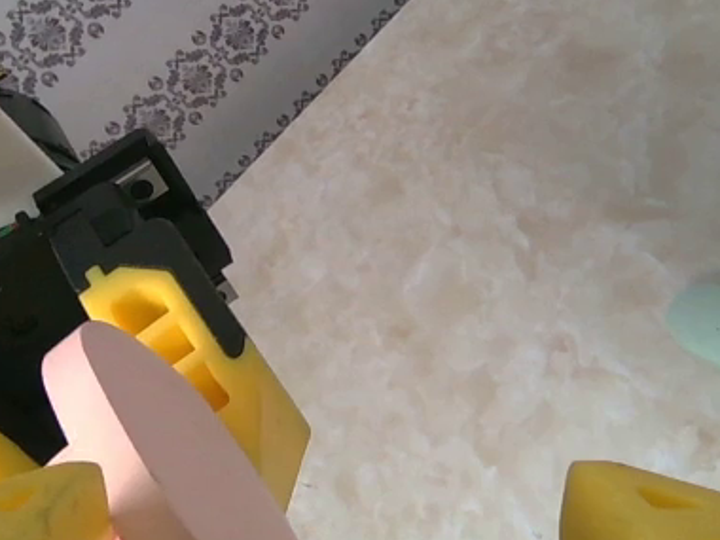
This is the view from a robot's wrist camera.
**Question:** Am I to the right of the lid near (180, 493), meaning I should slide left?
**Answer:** yep

